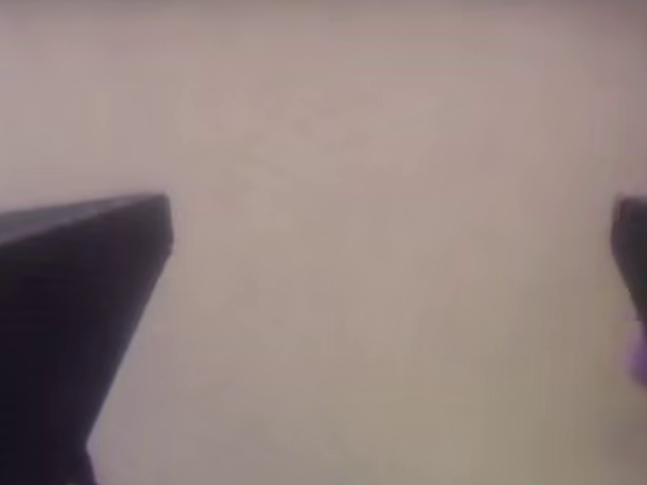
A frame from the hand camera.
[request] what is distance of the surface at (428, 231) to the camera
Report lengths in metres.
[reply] Approx. 0.230 metres.
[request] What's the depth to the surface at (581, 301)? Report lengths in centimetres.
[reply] Approx. 21.6 centimetres.
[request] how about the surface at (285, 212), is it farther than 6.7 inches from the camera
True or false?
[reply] True.
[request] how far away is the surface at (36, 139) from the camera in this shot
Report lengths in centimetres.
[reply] Approx. 30.8 centimetres.
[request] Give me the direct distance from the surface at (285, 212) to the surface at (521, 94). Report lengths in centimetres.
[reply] Approx. 9.7 centimetres.
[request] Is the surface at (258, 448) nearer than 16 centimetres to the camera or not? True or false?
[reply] False.
